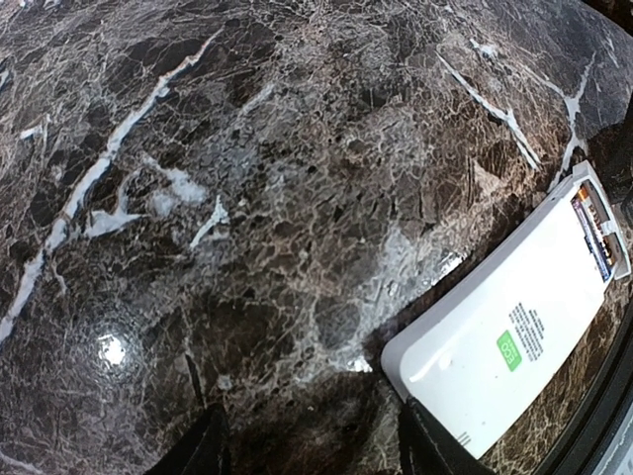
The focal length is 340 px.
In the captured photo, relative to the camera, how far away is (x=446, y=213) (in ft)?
0.39

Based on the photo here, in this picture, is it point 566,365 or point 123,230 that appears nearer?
point 123,230

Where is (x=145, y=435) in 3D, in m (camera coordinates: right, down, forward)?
(-0.053, 0.065, 0.090)

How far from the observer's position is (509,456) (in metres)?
0.11

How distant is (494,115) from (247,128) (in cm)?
11.1

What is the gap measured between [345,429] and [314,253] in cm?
6.1

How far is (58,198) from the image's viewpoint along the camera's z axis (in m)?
0.10

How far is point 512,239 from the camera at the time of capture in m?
0.11

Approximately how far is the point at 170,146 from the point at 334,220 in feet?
0.20

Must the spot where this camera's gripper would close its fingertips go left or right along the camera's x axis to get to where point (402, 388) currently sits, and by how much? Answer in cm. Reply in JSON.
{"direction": "right", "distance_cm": 2.6}

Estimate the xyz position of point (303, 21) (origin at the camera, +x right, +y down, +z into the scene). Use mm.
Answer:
(-2, -92, 124)

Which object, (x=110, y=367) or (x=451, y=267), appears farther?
(x=451, y=267)

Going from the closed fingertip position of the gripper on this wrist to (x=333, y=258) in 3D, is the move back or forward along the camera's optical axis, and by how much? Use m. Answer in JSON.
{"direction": "forward", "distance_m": 0.018}

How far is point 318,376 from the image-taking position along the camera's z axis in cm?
10.3

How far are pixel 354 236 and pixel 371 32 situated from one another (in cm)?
9.2

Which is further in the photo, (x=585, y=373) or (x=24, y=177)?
(x=585, y=373)

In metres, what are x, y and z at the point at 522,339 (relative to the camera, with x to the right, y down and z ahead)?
(0.075, 0.035, 0.099)

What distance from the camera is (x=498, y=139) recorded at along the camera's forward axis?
13.2 centimetres

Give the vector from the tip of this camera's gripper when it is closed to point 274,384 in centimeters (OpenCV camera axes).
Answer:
(-1.3, -0.8, 0.8)

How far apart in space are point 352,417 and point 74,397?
0.312 feet

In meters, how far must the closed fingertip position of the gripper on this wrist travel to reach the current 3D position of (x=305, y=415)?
0.009

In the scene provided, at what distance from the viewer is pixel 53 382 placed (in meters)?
0.09

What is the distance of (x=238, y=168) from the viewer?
4.30 inches

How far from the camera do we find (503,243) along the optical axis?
0.12m

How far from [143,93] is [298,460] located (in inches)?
5.52
